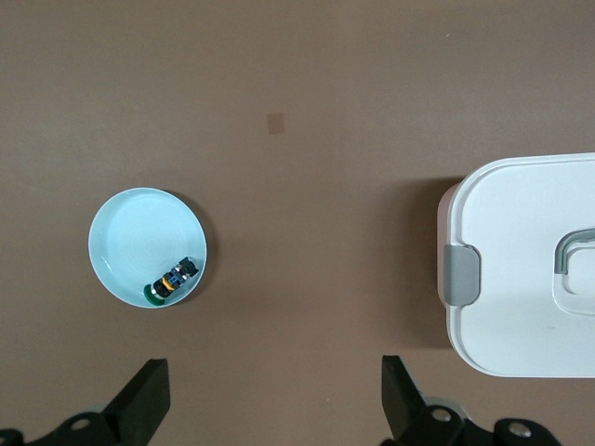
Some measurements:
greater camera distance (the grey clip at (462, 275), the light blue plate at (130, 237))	the light blue plate
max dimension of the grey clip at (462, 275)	66 mm
